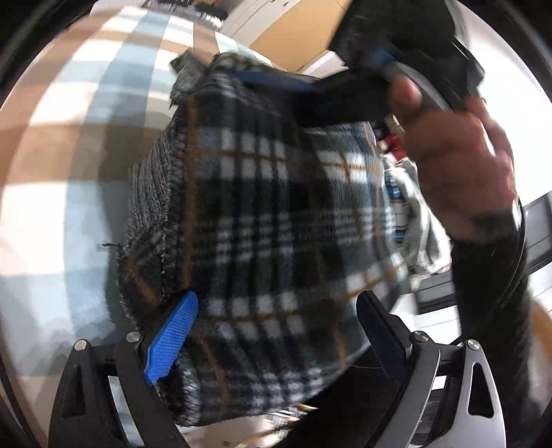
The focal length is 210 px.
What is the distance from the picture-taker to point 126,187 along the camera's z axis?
0.183m

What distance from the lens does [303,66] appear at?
1789 mm

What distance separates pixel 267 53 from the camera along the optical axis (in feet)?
4.961
